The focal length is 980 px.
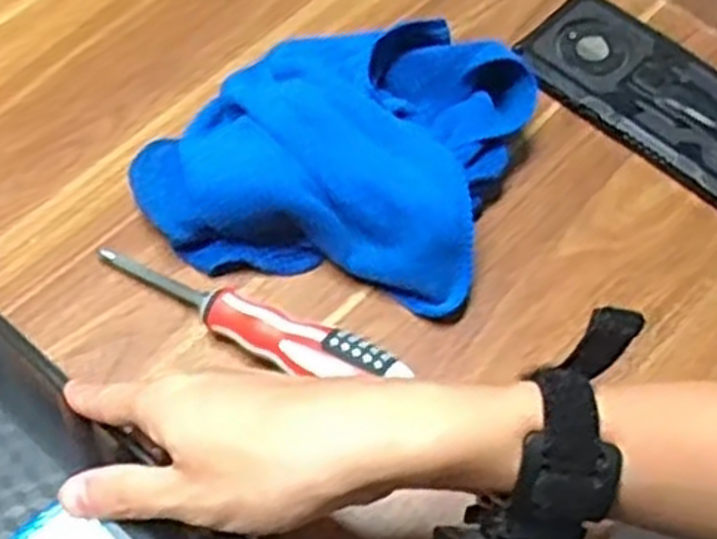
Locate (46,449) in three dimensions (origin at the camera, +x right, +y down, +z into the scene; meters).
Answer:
(-0.128, 0.074, 0.404)

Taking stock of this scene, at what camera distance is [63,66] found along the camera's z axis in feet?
1.983

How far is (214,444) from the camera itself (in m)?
0.346

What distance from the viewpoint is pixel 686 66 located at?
58.8 cm

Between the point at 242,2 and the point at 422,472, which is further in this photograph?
the point at 242,2

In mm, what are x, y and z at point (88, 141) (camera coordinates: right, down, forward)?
(-156, -74, 573)

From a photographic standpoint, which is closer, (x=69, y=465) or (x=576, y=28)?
(x=69, y=465)

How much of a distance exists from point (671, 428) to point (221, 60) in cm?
37.3

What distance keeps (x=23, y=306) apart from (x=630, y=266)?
324 mm

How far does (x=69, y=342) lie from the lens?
503 millimetres

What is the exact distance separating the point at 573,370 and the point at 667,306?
0.629 ft

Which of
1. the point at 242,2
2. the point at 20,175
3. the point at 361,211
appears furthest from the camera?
the point at 242,2

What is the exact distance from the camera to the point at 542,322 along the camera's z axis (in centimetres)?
50.9

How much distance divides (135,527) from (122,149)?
25.9cm

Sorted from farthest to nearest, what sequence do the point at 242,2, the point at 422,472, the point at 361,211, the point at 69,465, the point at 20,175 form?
the point at 242,2 > the point at 20,175 > the point at 361,211 > the point at 69,465 > the point at 422,472

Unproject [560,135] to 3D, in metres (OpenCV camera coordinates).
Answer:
(0.119, -0.079, 0.577)

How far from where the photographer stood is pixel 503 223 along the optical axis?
546 millimetres

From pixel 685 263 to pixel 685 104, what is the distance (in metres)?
0.099

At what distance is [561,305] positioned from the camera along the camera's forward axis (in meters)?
0.514

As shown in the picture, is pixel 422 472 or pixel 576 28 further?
pixel 576 28

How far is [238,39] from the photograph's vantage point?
24.23 inches

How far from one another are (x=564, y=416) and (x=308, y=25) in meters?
0.370

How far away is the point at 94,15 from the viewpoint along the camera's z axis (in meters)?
0.631
